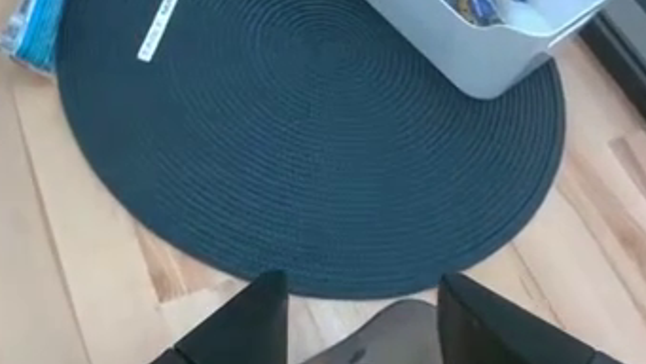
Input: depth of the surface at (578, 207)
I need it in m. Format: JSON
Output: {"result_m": 0.44}
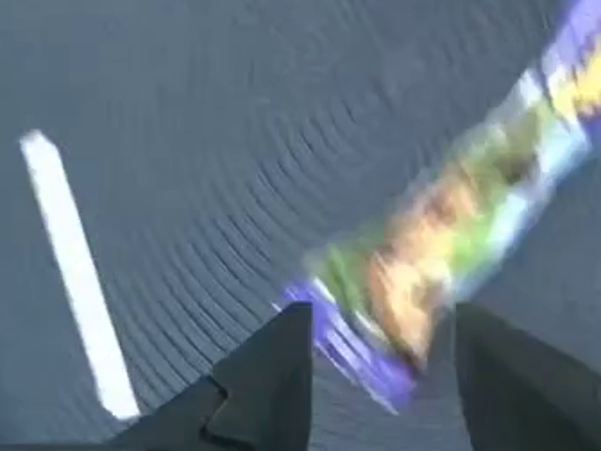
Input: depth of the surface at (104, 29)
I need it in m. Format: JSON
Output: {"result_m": 0.20}
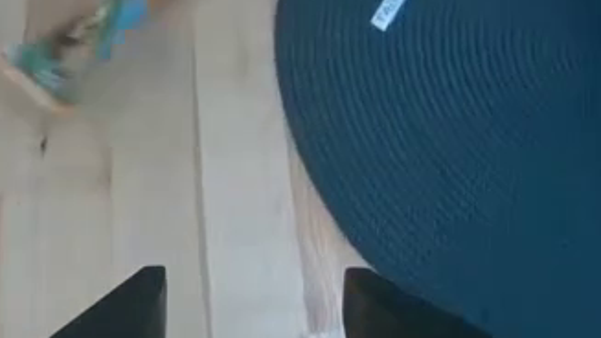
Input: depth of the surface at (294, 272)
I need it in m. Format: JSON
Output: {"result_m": 0.28}
